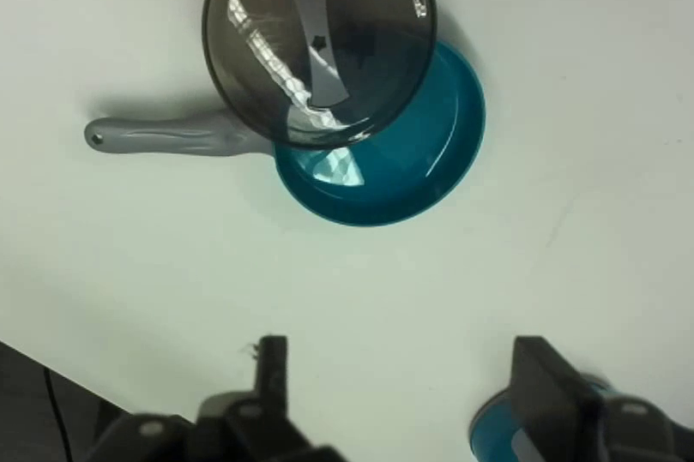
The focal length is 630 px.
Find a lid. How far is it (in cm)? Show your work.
Pixel: (365, 67)
Edge pixels: (208, 64), (428, 64)
Size in pixels = 428 - 208 = 220 px
True size ≈ 11.2 cm
Distance from the camera = focal length · true size / size in pixels = 630 · 11.2 / 220 = 32.1 cm
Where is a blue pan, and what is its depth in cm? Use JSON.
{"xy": [415, 173], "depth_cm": 38.4}
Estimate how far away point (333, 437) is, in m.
0.561
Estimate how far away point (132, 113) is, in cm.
35.2
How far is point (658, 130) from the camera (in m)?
0.389
